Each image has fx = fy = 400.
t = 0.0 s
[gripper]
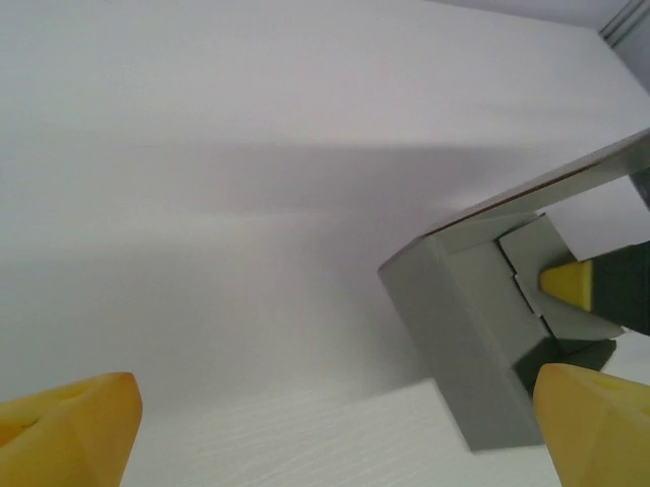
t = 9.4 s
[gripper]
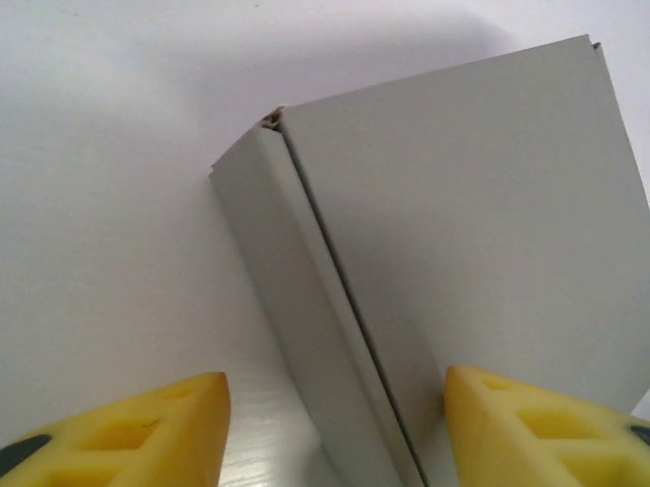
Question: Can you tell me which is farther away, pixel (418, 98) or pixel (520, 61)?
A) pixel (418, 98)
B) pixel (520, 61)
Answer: B

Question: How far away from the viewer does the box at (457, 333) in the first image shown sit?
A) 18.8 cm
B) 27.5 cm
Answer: A

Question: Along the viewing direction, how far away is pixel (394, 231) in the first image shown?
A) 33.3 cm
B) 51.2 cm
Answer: A

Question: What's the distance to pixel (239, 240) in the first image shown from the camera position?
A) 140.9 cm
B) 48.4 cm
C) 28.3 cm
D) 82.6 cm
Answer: C

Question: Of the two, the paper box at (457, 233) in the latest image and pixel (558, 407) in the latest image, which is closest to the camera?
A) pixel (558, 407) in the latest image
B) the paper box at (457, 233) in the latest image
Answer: A

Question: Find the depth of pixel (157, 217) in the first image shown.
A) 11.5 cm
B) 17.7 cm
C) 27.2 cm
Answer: C

